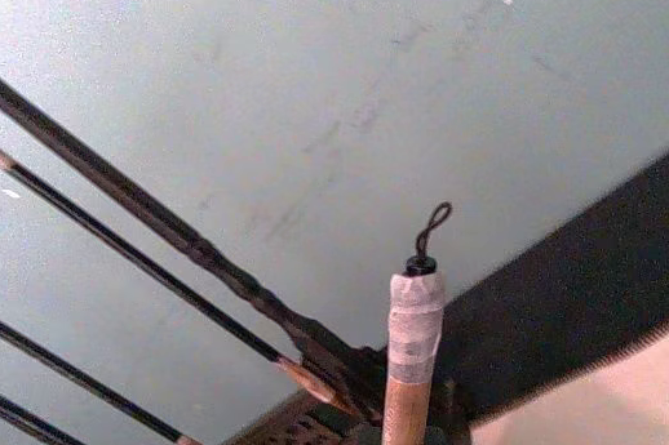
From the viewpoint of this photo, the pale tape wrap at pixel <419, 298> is 10.5 centimetres away.
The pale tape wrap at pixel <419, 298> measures 1.1 centimetres across.
